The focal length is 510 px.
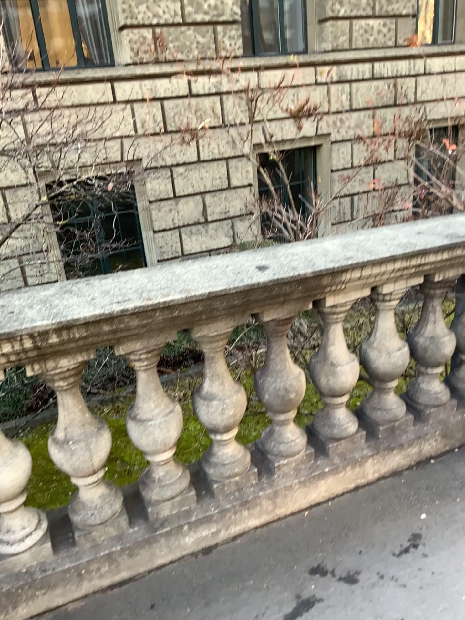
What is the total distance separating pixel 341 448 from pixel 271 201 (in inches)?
49.9

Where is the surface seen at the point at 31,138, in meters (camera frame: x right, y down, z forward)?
(-0.77, -0.63, 1.96)

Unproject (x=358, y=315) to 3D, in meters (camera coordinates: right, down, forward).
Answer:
(0.51, 0.05, 2.06)

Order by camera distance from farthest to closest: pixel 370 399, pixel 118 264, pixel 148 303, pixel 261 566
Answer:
pixel 118 264, pixel 370 399, pixel 261 566, pixel 148 303

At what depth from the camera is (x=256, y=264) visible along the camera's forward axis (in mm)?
1704

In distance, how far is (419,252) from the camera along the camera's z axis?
6.14 ft

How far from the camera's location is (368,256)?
1.78 metres

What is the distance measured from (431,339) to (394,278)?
49 cm

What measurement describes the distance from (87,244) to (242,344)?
1141mm

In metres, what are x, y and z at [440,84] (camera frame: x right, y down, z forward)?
(1.35, -1.40, 3.29)

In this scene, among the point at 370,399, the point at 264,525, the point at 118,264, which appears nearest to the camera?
the point at 264,525

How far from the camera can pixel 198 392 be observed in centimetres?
187

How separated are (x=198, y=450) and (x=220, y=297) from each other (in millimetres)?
927

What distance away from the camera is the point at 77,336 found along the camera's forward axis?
57.0 inches

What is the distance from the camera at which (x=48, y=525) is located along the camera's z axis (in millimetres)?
1701

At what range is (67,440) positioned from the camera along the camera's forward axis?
1642mm

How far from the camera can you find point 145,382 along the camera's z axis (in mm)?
1775

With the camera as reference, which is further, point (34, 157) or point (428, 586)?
point (34, 157)

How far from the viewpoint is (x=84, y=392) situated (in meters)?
2.09

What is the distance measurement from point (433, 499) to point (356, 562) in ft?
1.59

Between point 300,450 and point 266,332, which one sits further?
point 300,450

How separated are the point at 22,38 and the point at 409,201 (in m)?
1.84

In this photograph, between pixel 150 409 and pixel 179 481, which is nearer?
pixel 150 409
